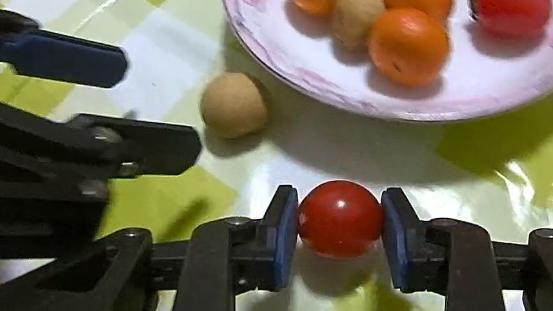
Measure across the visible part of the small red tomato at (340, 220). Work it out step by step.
Physical span ≈ 2.3 cm
Opposite edges: (339, 259), (342, 181)
Apparent span = √((342 − 339)² + (259 − 181)²) = 78 px
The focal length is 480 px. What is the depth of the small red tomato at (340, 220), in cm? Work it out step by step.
Distance from the camera = focal length × physical span ÷ apparent span = 480 × 2.3 ÷ 78 = 14.2 cm
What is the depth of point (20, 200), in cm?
7.9
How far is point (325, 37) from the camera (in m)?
0.224
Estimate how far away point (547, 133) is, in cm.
19.3
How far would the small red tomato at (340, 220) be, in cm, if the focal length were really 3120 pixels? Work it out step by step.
Distance from the camera = focal length × physical span ÷ apparent span = 3120 × 2.3 ÷ 78 = 92.0 cm
